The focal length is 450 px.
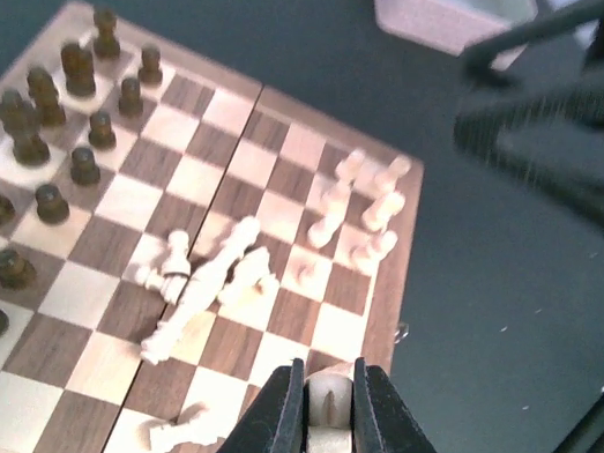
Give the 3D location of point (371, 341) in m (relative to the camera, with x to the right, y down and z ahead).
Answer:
(0.045, 0.075, 0.291)

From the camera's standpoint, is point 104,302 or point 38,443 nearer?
point 38,443

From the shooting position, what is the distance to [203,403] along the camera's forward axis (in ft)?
0.800

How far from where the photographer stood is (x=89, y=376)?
23.2 cm

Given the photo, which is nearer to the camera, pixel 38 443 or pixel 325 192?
pixel 38 443

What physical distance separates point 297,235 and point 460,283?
0.151 meters

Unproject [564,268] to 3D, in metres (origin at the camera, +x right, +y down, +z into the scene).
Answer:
(0.248, 0.040, 0.412)

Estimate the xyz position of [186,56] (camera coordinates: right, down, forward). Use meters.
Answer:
(-0.084, -0.124, 0.335)

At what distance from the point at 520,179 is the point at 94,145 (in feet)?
0.789

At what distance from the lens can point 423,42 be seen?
0.477 metres

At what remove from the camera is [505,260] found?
1.280 feet

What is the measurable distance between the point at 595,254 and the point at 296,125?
329 mm

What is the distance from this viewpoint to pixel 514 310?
14.62 inches

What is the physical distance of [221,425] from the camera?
0.242 m

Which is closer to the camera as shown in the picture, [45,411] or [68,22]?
[45,411]

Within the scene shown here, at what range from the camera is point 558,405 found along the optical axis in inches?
13.69

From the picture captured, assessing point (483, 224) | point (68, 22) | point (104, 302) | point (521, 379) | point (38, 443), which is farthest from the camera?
point (483, 224)

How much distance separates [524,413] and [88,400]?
30.2 cm

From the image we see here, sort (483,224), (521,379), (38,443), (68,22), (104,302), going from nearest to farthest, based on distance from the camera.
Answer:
1. (38,443)
2. (104,302)
3. (68,22)
4. (521,379)
5. (483,224)

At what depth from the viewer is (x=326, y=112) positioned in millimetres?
391

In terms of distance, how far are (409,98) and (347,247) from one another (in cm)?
19.7

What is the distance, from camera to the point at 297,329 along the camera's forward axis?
10.94 inches

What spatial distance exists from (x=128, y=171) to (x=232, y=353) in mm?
127
